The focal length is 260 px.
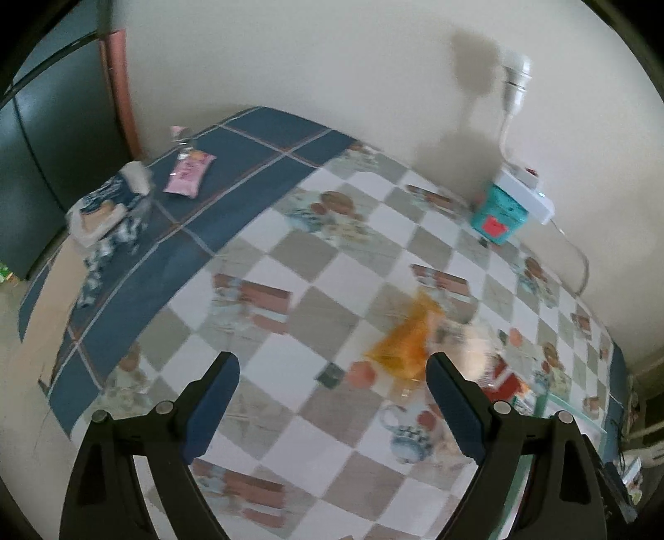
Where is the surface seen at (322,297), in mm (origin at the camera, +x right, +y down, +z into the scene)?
(-9, 13, 276)

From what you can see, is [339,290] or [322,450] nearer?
[322,450]

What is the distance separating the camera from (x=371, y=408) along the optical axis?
0.743 ft

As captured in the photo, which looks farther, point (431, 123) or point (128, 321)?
point (431, 123)

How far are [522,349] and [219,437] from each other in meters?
0.395

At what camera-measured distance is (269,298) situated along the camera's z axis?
0.265m

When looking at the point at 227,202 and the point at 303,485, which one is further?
the point at 227,202

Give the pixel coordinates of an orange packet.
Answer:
(407,341)

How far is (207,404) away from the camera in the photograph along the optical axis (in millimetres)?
74

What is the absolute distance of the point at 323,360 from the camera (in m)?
0.243

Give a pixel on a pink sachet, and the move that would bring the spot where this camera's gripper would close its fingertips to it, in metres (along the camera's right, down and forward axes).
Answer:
[189,173], offset (-0.202, -0.196, 0.168)

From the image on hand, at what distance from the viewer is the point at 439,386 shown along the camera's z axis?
3.59 inches

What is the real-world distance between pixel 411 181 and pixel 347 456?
0.423 metres

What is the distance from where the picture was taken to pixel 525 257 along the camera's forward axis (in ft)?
1.251

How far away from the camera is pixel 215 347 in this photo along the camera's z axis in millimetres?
229

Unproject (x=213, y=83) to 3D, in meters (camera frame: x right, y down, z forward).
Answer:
(-0.331, -0.569, 0.490)

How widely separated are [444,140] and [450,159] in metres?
0.037

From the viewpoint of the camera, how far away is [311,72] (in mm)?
381

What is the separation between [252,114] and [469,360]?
1.979ft
